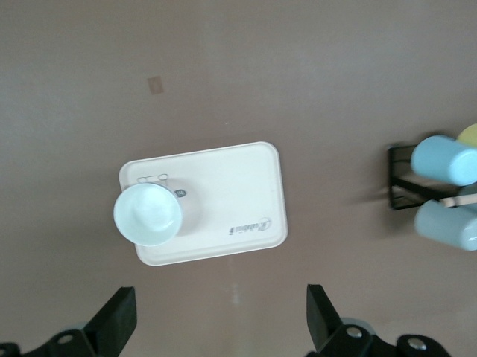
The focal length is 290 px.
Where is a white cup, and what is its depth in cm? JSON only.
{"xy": [147, 214], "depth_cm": 55.6}
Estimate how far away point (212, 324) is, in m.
0.634
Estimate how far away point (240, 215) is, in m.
0.585
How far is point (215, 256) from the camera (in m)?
0.600
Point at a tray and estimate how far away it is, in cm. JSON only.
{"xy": [238, 187], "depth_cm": 57.2}
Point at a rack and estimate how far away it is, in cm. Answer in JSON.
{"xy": [398, 178], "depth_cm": 55.8}
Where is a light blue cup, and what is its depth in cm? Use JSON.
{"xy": [444, 158], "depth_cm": 44.8}
